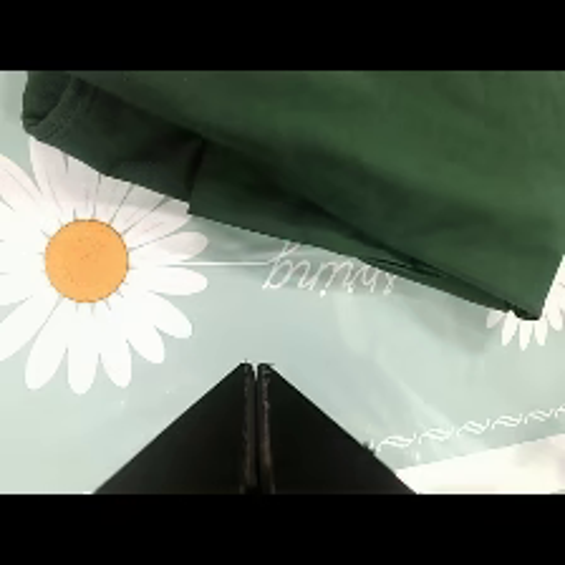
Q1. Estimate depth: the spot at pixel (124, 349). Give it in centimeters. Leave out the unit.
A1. 29.4

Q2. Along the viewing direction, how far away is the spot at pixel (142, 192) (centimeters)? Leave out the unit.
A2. 29.0

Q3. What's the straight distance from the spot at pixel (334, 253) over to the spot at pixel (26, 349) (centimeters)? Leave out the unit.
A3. 17.4

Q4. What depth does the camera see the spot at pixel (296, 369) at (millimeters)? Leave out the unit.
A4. 345

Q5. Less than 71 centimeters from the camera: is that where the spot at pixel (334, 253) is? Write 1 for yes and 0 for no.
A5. 1

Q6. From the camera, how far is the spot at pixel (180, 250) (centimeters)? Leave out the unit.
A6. 30.3

